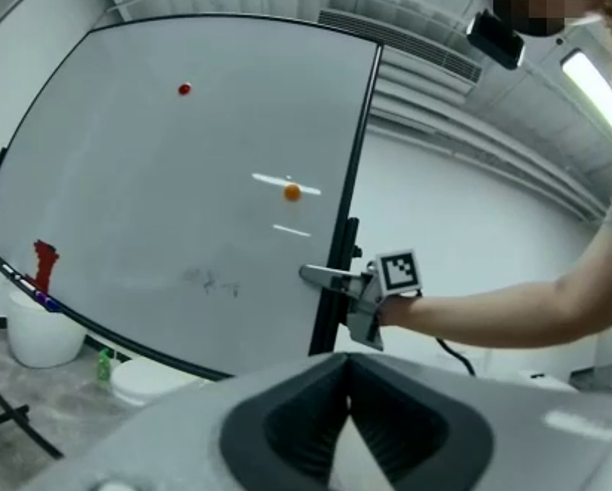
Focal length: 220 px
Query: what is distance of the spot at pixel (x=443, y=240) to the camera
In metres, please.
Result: 1.645 meters
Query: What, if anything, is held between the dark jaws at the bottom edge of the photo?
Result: Nothing
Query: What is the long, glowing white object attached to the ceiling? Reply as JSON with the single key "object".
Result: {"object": "ceiling light"}
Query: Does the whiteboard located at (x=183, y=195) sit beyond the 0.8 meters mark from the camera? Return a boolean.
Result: false
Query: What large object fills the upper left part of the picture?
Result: A whiteboard
